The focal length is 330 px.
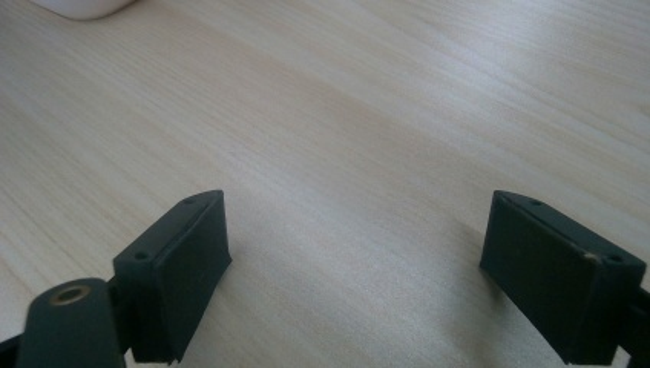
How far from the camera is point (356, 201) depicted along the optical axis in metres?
0.11

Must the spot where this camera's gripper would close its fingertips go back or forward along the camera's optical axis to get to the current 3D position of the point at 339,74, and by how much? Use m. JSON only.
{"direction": "forward", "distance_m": 0.031}

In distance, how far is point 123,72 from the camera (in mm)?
145

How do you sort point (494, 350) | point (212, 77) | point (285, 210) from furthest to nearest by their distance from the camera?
point (212, 77)
point (285, 210)
point (494, 350)

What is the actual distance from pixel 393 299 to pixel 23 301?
10.9 cm

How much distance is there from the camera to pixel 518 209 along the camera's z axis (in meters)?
0.08

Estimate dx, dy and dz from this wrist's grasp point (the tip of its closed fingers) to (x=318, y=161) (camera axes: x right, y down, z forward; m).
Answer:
(-0.011, -0.015, 0.010)

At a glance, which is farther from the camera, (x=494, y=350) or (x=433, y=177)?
(x=433, y=177)

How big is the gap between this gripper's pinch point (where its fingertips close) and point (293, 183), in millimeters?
22

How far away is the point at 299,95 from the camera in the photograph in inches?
5.43

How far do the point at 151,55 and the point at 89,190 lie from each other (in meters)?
0.07

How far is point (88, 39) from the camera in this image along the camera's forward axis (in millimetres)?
156

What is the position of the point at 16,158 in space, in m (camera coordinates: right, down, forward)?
(-0.115, -0.009, 0.123)

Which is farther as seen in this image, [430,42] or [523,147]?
[430,42]

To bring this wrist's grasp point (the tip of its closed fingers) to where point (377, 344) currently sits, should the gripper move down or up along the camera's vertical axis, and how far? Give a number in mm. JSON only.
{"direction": "down", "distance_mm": 38}

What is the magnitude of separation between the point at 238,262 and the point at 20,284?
6.6 cm

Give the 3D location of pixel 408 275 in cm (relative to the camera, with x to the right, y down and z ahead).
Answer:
(2.6, 2.8, 10.3)

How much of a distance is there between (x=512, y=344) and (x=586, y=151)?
0.261 ft

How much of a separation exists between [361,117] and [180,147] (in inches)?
2.77

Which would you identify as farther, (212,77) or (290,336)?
(212,77)

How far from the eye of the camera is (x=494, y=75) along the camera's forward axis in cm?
14.4

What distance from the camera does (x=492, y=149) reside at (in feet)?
0.41

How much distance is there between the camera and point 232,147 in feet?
0.41

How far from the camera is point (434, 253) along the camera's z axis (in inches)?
4.15

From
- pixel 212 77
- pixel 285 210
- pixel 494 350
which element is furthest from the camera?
pixel 212 77

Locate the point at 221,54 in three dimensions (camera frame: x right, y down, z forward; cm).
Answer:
(-4.7, -5.9, 15.0)

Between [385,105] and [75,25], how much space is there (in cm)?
15.5
